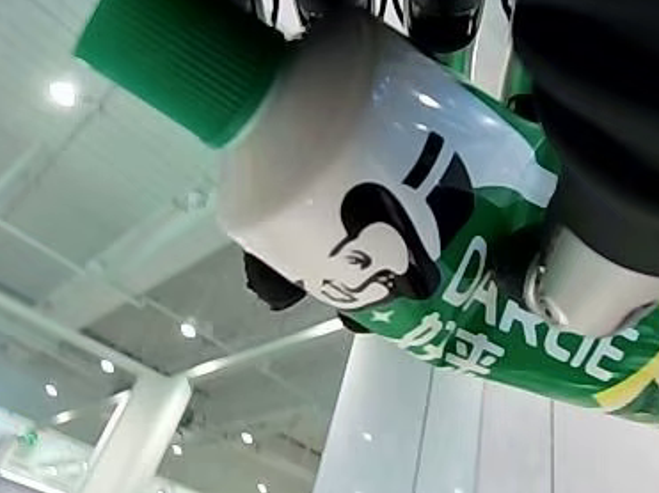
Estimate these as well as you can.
How far into the scene is the spot at [423, 155], counting from the camera?
(A) 3.0 cm (B) 1.5 cm (C) 11.2 cm (D) 5.8 cm
(C)

Next, the distance between the spot at [565, 172] and the spot at [452, 121].
(A) 1.9 cm (B) 3.4 cm
(B)

please estimate depth for the spot at [524, 181]
(A) 26.2 cm (B) 17.9 cm (C) 12.2 cm
(C)

What is the direct line distance between the spot at [167, 112] and the spot at [524, 181]?
(A) 7.6 cm (B) 4.7 cm (C) 12.2 cm
(A)

Figure out whether the spot at [452, 121] or the spot at [565, 172] is nearer the camera.
(A) the spot at [452, 121] (B) the spot at [565, 172]
(B)

I'd like the distance from the camera to the spot at [167, 112].
(A) 6.1 cm (B) 3.8 cm (C) 9.8 cm
(C)

I want to know how far the spot at [237, 43] is from the camera.
(A) 4.3 cm (B) 18.9 cm (C) 39.4 cm (D) 9.1 cm
(D)

